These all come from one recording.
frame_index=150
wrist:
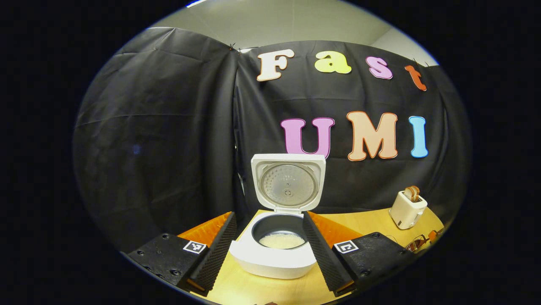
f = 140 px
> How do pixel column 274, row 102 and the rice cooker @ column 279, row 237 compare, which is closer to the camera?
the rice cooker @ column 279, row 237
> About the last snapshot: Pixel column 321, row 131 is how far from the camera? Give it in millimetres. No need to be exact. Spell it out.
six hundred fifty-nine millimetres
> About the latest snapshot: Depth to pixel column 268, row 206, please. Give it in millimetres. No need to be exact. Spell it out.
four hundred sixty-one millimetres
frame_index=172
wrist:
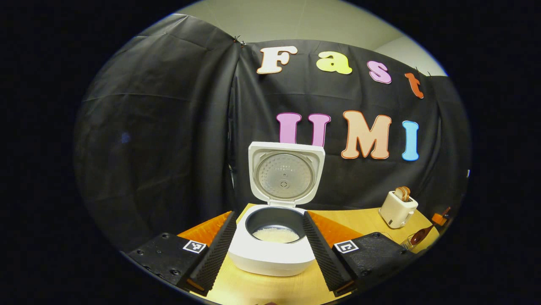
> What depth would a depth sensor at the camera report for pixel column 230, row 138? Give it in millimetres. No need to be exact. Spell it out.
seven hundred forty millimetres
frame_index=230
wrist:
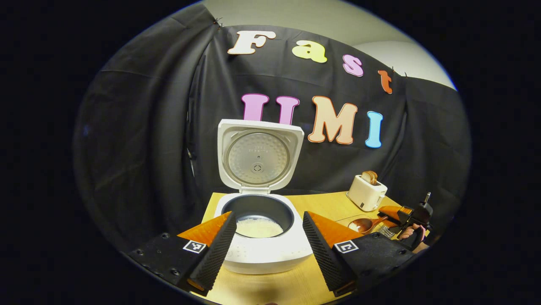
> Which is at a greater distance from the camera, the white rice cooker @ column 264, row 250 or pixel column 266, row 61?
pixel column 266, row 61
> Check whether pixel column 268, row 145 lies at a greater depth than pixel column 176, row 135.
nope
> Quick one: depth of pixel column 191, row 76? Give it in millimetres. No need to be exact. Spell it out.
four hundred sixty-eight millimetres
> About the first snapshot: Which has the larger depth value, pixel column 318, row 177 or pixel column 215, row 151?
pixel column 215, row 151
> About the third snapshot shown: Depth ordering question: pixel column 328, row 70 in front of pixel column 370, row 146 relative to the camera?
yep
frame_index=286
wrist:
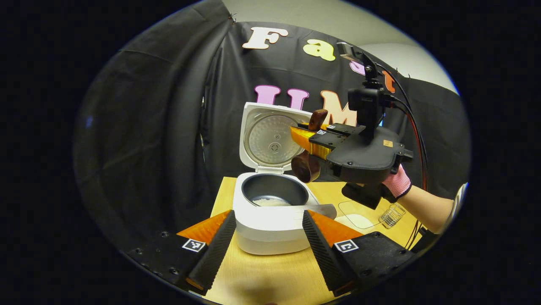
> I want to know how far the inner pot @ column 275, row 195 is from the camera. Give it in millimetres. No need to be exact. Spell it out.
four hundred eighty-five millimetres
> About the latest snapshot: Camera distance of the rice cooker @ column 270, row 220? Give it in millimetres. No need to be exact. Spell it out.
two hundred thirty-five millimetres
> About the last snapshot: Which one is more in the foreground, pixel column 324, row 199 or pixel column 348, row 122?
pixel column 324, row 199
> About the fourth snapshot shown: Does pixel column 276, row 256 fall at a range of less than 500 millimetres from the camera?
yep
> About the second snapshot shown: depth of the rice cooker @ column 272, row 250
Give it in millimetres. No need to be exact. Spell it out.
two hundred thirty millimetres
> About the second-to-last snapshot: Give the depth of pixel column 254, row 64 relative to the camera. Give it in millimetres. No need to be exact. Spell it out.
five hundred ninety-one millimetres
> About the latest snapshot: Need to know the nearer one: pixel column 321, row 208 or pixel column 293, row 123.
pixel column 321, row 208
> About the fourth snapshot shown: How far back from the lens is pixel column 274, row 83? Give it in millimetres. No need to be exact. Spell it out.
six hundred fifty-five millimetres
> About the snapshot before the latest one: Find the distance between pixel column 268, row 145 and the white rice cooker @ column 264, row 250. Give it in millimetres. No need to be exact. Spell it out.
two hundred seventy-seven millimetres
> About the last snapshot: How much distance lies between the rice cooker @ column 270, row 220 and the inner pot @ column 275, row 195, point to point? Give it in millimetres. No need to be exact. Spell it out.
two hundred fifty-two millimetres
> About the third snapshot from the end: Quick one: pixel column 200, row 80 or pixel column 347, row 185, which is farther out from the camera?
pixel column 347, row 185
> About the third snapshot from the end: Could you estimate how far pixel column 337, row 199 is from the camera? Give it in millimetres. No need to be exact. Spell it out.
seven hundred ten millimetres
